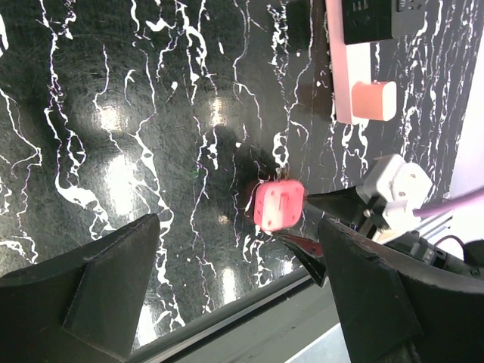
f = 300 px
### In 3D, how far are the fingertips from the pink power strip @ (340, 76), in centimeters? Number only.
28.8

